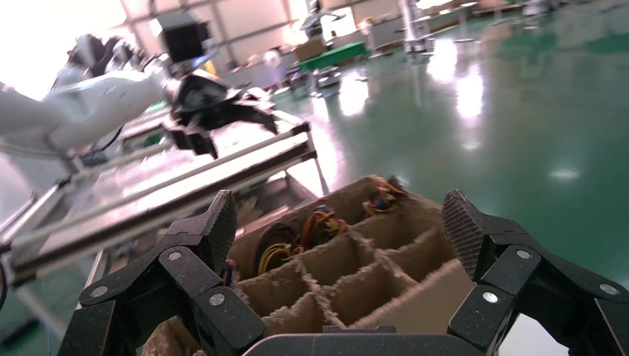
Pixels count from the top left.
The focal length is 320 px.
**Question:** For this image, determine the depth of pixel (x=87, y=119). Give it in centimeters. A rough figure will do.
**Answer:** about 57 cm

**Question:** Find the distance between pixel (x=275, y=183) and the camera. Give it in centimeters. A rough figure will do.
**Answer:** about 201 cm

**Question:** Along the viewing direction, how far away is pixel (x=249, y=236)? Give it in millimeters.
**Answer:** about 521 mm

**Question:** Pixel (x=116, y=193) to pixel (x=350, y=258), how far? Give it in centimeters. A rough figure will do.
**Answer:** about 123 cm

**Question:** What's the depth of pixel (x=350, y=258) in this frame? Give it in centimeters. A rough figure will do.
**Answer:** about 50 cm

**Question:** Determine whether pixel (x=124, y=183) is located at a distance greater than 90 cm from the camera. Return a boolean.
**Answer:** true

